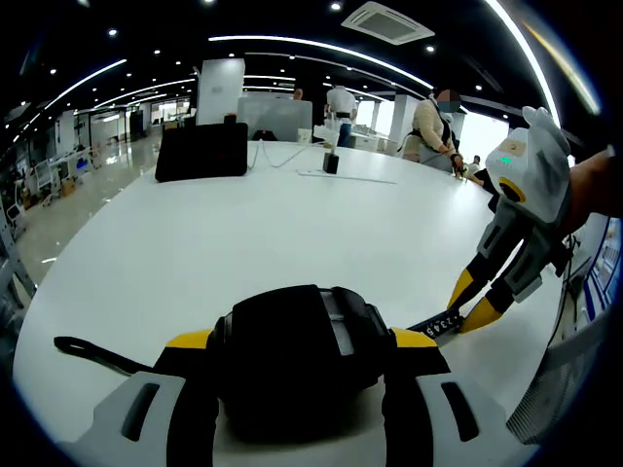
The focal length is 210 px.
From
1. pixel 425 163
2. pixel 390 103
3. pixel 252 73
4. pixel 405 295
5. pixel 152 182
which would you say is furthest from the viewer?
pixel 390 103

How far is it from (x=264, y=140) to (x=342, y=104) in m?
2.037

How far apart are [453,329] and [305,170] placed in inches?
19.58

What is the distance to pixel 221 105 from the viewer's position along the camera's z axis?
3.714 m

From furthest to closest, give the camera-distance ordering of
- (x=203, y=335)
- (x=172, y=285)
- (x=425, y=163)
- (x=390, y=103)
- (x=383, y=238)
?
(x=390, y=103) → (x=425, y=163) → (x=383, y=238) → (x=172, y=285) → (x=203, y=335)

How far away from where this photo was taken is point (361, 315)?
7.7 centimetres

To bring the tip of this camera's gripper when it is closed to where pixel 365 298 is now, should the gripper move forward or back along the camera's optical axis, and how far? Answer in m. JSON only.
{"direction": "forward", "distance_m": 0.079}

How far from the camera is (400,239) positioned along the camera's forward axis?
0.981ft

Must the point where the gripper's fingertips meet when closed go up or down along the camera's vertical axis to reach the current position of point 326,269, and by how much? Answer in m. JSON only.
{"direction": "up", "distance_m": 0.024}

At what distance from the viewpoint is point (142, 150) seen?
3.552m

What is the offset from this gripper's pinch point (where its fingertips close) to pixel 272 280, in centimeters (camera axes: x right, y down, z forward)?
(-3.9, -1.5, 8.6)

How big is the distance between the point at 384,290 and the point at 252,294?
135 millimetres

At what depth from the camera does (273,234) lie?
268 mm

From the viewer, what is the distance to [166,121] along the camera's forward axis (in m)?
3.856

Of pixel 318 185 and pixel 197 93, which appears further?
pixel 197 93

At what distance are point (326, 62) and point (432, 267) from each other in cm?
557.7

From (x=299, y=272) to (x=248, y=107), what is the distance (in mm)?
1120

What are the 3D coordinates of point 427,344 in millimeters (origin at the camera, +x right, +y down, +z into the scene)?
(57, 51, 76)

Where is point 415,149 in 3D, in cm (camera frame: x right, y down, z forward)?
(85.5, -69.7, 136.9)

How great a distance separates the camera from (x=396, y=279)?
0.222 metres

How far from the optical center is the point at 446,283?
222mm

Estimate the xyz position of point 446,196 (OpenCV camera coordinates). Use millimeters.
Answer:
(500, -148, 610)

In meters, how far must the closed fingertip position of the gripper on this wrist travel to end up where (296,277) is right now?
0.096

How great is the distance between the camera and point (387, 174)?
0.671 m

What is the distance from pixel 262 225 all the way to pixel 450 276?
27.6 centimetres

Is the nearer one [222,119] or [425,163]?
[425,163]

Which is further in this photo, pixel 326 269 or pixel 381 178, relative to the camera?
pixel 381 178
